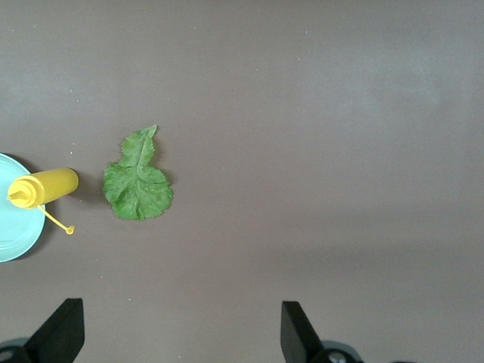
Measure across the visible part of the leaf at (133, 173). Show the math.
Real span: about 14.5 cm
Edge pixels: (125, 139), (144, 219)
Span in the image = sqrt((144 - 125)^2 + (219 - 139)^2) = 82 px
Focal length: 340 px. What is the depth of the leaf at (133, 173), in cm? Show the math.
Depth = focal length * real span / span in the image = 340 * 14.5 / 82 = 60.1 cm
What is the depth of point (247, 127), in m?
0.593
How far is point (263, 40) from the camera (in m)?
0.571
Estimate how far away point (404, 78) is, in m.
0.586
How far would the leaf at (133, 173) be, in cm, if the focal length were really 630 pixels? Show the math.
Depth = focal length * real span / span in the image = 630 * 14.5 / 82 = 111.4 cm
